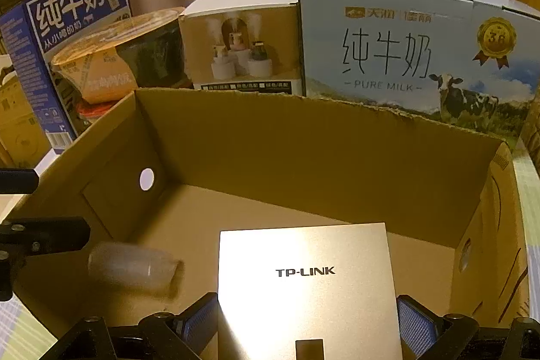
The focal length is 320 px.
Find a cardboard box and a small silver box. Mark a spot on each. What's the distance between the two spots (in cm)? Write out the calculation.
Cardboard box: at (455, 55), depth ≈ 27.0 cm
Small silver box: at (307, 313), depth ≈ 13.0 cm
Difference in the image plane ≈ 25.5 cm
Depth difference = 27.0 - 13.0 = 14.0 cm
Total distance = sqrt(difference in the image plane^2 + depth difference^2) = sqrt(25.5^2 + 14.0^2) = 29.1 cm
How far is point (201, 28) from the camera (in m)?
0.28
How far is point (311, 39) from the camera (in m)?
0.28
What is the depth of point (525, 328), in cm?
7.3
